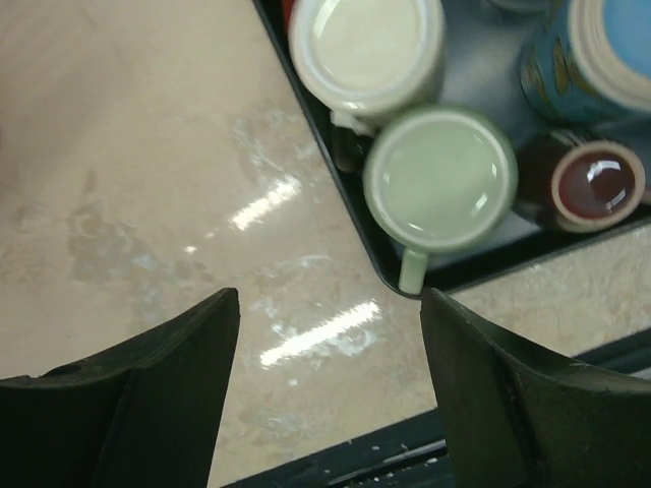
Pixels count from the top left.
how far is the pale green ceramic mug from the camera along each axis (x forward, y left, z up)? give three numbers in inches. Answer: 8.3, -2.3, 1.7
